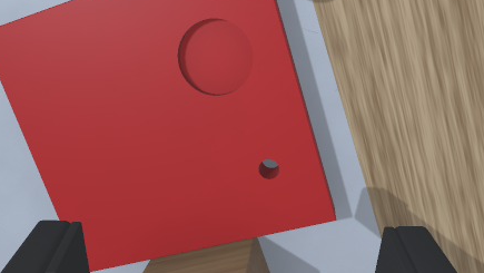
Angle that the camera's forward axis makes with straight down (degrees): 18
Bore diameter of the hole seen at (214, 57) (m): 0.041
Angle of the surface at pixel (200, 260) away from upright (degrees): 0
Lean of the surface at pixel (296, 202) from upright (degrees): 90
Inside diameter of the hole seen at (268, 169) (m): 0.012
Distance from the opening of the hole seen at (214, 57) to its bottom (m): 0.005
